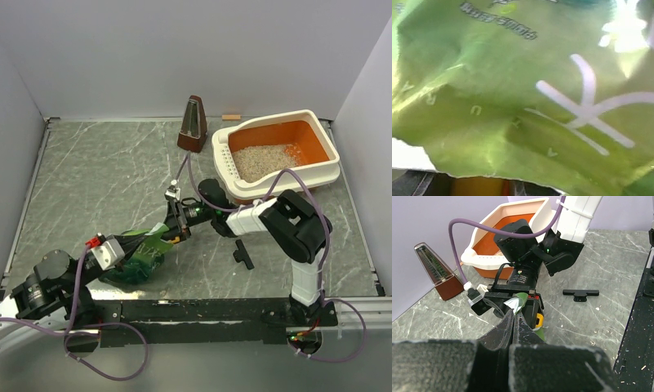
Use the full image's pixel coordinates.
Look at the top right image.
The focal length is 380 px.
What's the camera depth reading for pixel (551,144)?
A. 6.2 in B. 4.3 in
B
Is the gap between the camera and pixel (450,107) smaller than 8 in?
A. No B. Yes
B
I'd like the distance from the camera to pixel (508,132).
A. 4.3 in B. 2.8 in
A
